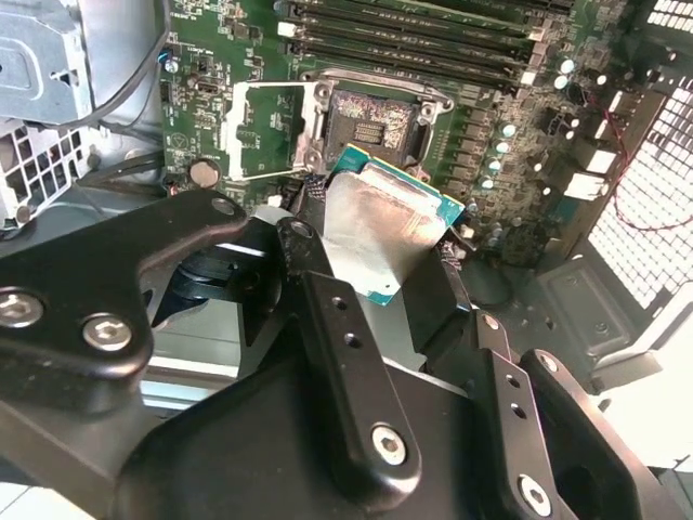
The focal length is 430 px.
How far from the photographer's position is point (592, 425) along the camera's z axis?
9.4cm

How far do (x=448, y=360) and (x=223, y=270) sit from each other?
2.44 inches

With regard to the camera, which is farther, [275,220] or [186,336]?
[186,336]

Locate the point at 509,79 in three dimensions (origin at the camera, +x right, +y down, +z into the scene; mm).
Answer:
(105, -113, 271)

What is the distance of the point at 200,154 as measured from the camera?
1.020ft

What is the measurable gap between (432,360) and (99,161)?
319mm

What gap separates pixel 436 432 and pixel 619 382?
0.205 meters

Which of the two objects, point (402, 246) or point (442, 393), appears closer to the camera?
point (442, 393)

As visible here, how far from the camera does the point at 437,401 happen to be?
8.3 centimetres

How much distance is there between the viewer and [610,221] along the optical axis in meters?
0.281

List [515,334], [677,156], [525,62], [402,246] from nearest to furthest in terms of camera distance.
[402,246], [677,156], [525,62], [515,334]

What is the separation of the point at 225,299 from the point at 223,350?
0.138 metres

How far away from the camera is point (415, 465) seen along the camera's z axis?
6.1 centimetres

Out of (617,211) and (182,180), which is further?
(182,180)

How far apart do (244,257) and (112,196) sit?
0.958 feet

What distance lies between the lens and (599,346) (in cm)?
24.5

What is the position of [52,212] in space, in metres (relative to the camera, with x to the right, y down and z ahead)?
(-0.218, -0.034, 0.318)

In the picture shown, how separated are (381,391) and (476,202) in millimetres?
281

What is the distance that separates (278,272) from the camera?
10.4 centimetres

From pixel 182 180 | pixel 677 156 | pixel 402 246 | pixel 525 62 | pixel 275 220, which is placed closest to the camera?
pixel 275 220

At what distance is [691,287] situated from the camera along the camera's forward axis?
204 mm

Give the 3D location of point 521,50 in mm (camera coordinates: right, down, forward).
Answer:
(108, -127, 261)

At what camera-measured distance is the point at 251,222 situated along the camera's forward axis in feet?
0.372
